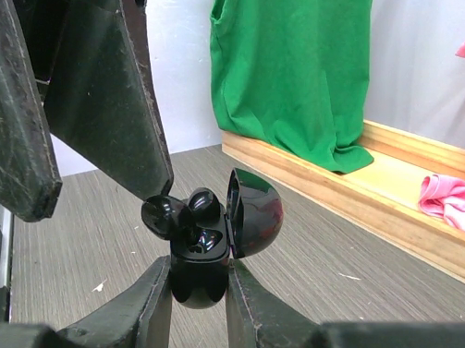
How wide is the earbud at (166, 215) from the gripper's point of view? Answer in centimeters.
Approximately 1.4cm.
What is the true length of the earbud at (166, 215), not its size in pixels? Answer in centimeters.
Looks like 2.1cm.
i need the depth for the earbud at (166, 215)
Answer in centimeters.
11.9cm.
